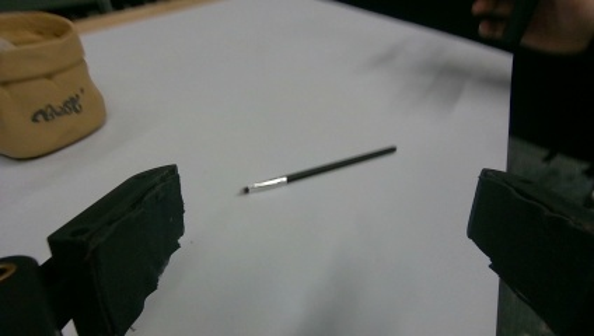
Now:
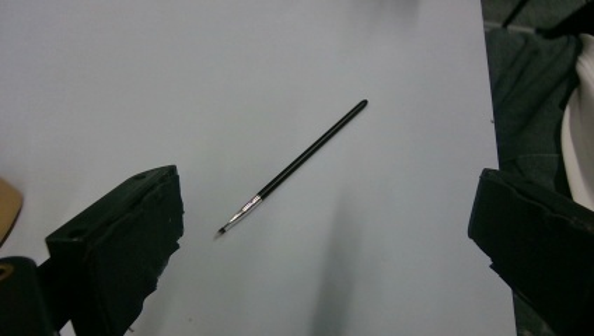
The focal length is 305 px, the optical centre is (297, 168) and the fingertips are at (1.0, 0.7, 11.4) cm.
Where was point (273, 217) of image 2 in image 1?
[294, 199]
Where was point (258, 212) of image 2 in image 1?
[281, 190]
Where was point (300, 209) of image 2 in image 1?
[316, 200]
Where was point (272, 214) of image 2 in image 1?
[293, 197]
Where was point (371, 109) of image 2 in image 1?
[398, 154]
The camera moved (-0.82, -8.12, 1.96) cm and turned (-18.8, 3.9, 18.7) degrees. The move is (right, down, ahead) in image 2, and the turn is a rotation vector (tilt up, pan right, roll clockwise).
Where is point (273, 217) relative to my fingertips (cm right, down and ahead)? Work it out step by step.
In image 1: (294, 199)
Lens distortion: small
Corrected for the turn = (294, 199) rotated by (18.8, -3.9, -18.7) degrees = (267, 102)
Disparity in y = 102 - 217 = -115 px
Pixels from centre = 102 - 168 = -66 px
Depth = (focal length * move down - pixels from centre * move ahead) / disparity = (305 * (-8.12) - (-66) * 1.96) / (-115) = (-2476.6 - (-129.36)) / (-115) = -2347.24 / (-115) = 20.4 cm
Right of the camera = (x - centre x) * depth / focal length = (273 - 297) * 20.4 / 305 = -1.6 cm
Down from the camera = (y - centre y) * depth / focal length = (217 - 168) * 20.4 / 305 = 3.3 cm
From the fingertips = (right, down, depth) - fingertips = (-1.6, 3.3, 20.4) - (1.0, 0.7, 11.4) = (-2.6, 2.6, 9.0) cm
Is that point where the fingertips would close? no
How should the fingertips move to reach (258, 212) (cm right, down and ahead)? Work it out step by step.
In image 1: (281, 190)
Lens distortion: small
Corrected for the turn = (281, 190) rotated by (18.8, -3.9, -18.7) degrees = (251, 97)
Disparity in y = 97 - 212 = -115 px
Pixels from centre = 97 - 168 = -71 px
Depth = (focal length * move down - pixels from centre * move ahead) / disparity = (305 * (-8.12) - (-71) * 1.96) / (-115) = (-2476.6 - (-139.16)) / (-115) = -2337.44 / (-115) = 20.3 cm
Right of the camera = (x - centre x) * depth / focal length = (258 - 297) * 20.3 / 305 = -2.6 cm
Down from the camera = (y - centre y) * depth / focal length = (212 - 168) * 20.3 / 305 = 2.9 cm
From the fingertips = (right, down, depth) - fingertips = (-2.6, 2.9, 20.3) - (1.0, 0.7, 11.4) = (-3.6, 2.2, 8.9) cm
Is that point where the fingertips would close? no
